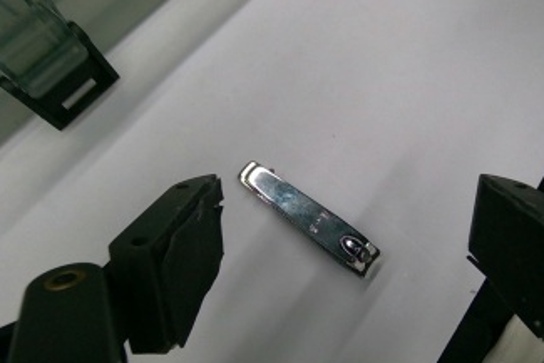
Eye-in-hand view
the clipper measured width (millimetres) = 12
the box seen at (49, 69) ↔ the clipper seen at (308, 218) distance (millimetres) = 88
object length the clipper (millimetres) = 57
